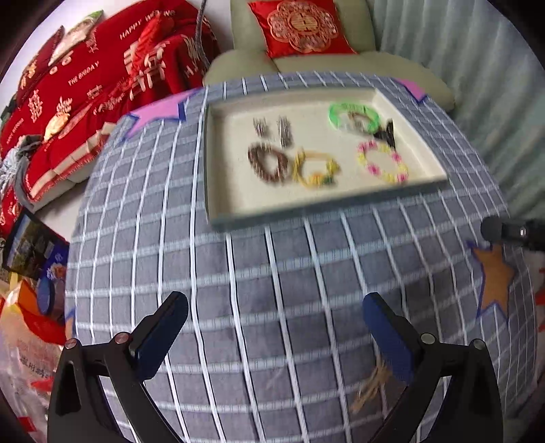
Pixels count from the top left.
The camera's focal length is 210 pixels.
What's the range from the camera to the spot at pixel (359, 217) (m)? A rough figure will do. Close to 0.21 m.
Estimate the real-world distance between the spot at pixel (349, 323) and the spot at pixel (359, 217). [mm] 106 mm or so.
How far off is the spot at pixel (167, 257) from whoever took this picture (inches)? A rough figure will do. The spot at pixel (167, 257) sits about 8 in away.
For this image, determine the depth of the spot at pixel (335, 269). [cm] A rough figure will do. 19 cm, roughly.
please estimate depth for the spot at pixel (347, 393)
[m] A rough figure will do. Looks like 0.14 m.
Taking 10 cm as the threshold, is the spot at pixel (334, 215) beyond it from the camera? Yes
